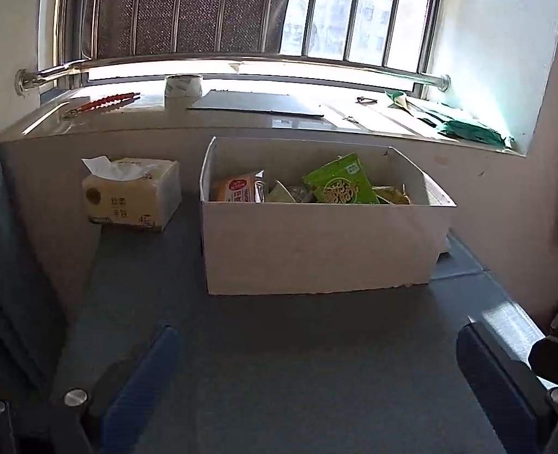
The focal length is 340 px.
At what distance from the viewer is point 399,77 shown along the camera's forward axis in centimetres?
94.5

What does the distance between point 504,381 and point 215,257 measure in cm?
30.4

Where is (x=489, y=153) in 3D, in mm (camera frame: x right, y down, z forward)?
(465, -168, 632)

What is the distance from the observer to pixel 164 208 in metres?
0.47

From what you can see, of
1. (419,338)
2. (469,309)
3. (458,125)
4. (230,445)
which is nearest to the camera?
(230,445)

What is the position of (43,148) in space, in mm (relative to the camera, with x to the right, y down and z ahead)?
(-438, -141, 494)

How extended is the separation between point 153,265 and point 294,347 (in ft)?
0.69

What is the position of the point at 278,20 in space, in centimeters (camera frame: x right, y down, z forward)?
(-1.9, -59.3, 84.0)

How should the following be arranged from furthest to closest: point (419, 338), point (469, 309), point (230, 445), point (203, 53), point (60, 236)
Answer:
1. point (203, 53)
2. point (60, 236)
3. point (469, 309)
4. point (419, 338)
5. point (230, 445)

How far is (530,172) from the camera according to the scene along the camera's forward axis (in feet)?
2.22

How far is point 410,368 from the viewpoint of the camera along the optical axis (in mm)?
299

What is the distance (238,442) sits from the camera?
0.23m

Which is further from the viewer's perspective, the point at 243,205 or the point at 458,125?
the point at 458,125

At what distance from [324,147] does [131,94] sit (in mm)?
533

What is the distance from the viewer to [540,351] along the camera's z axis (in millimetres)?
104

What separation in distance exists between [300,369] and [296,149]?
0.33m

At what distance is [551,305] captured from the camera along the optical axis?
1051 mm

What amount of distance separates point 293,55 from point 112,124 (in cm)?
57.8

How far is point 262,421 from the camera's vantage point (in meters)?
0.25

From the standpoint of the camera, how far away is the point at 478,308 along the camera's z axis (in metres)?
0.38

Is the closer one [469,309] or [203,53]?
[469,309]

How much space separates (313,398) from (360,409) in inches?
1.71

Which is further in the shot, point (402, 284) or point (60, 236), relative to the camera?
point (60, 236)
